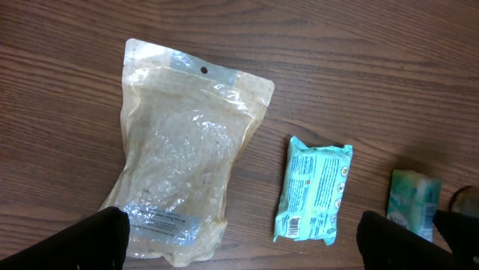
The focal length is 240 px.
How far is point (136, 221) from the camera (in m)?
0.246
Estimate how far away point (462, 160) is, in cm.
33.1
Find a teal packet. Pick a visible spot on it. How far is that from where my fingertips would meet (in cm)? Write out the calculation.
Where the fingertips would meet: pixel (237, 221), depth ≈ 9.5 cm
Teal packet: pixel (318, 164), depth ≈ 27.5 cm
Ahead = object depth − fingertip depth = 27.5 − 9.5 = 18.0 cm
Right of the fingertips ≈ 9.0 cm
Down from the fingertips ≈ -0.1 cm
Straight-line distance = √(ahead² + right² + down²) = √(18.0² + 9.0² + (-0.1)²) = 20.1 cm
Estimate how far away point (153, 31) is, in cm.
26.8
